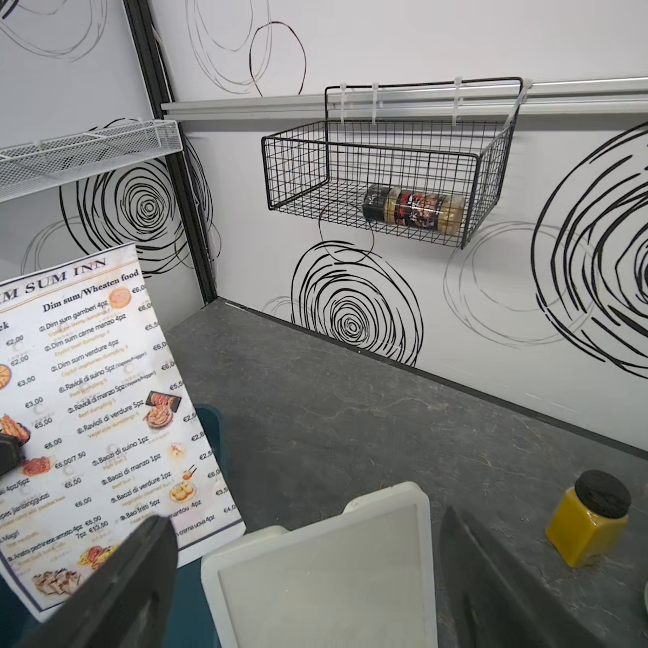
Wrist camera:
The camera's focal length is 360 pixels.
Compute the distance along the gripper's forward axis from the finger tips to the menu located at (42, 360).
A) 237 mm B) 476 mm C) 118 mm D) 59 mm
C
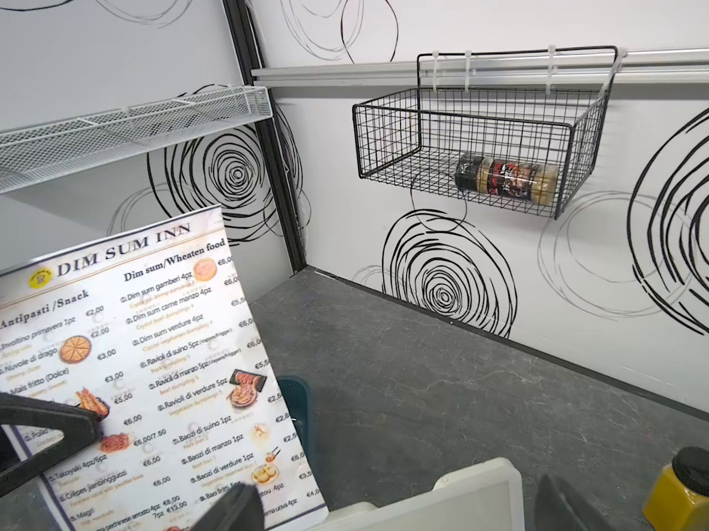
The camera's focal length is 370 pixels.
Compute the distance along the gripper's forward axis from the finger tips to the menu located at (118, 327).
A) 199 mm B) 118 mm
B
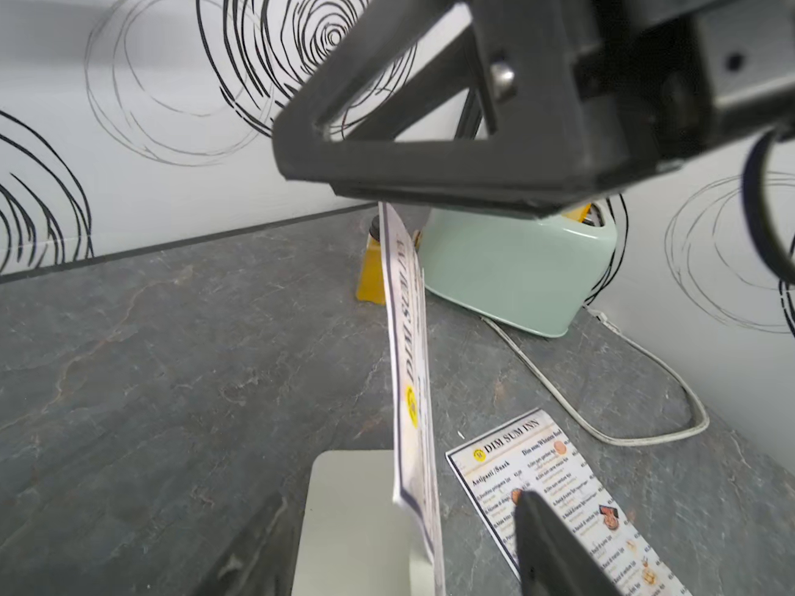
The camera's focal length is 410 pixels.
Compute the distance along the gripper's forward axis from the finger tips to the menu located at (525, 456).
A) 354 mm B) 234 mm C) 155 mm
B
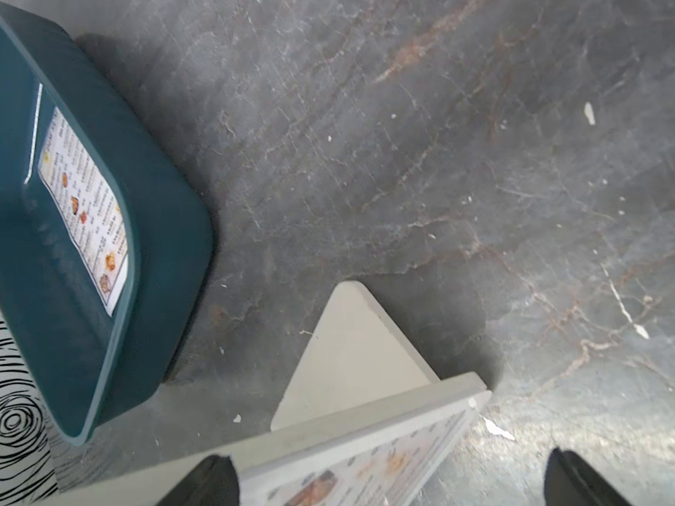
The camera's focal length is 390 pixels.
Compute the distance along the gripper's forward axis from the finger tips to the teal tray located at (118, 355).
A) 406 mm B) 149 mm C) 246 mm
B
